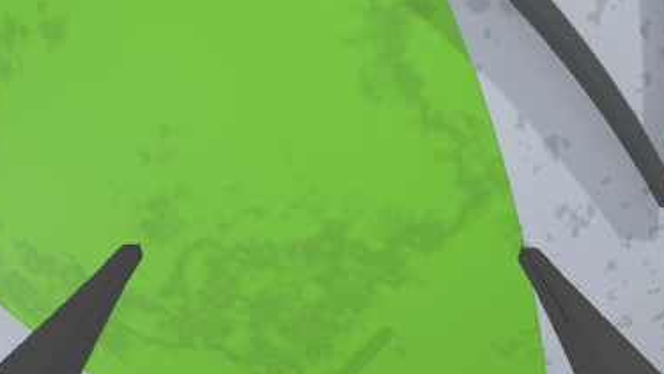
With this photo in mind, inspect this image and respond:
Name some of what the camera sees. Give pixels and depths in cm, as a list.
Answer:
- pencil (571, 52): 10.4 cm

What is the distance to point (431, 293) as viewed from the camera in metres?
0.147

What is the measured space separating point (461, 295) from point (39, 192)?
0.164 meters

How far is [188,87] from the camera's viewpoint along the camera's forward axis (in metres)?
0.118

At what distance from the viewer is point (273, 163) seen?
5.02 inches

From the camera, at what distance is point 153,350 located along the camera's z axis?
0.159 meters

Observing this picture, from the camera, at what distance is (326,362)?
160 mm

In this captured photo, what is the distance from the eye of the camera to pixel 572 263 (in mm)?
143

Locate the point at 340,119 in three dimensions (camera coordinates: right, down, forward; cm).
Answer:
(0.3, -2.0, 12.2)

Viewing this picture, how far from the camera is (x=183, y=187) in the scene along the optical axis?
13.0 cm

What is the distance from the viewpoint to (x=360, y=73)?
0.384ft

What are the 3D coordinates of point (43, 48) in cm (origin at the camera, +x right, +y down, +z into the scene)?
(-9.5, -4.7, 11.0)
